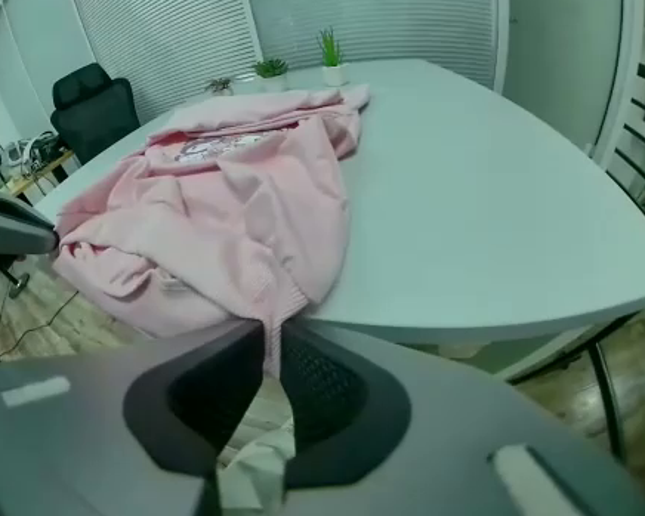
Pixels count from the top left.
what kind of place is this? an office or meeting room
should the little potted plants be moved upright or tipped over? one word upright
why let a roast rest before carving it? so it keeps its juices
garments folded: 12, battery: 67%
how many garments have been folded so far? 12 garments
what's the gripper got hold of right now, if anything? part of a pink garment
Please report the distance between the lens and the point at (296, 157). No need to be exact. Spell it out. One hundred sixty-three millimetres
